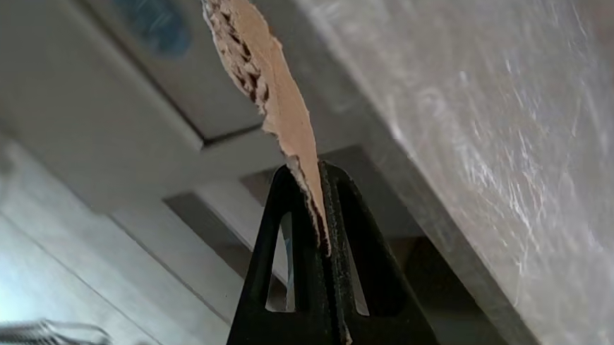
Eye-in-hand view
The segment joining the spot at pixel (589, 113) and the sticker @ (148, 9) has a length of 597 mm.
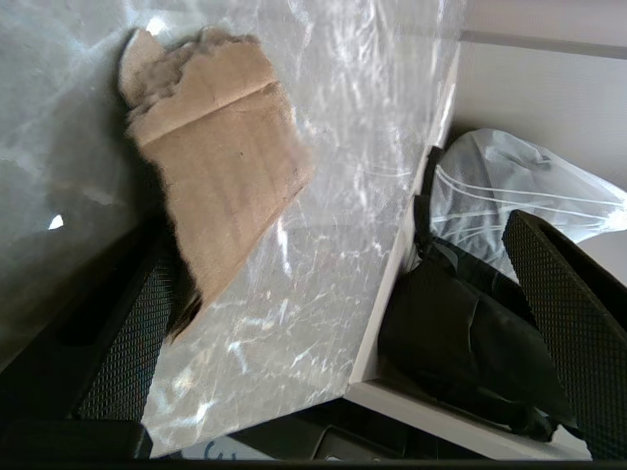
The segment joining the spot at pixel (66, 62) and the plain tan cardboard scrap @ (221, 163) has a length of 37 mm.
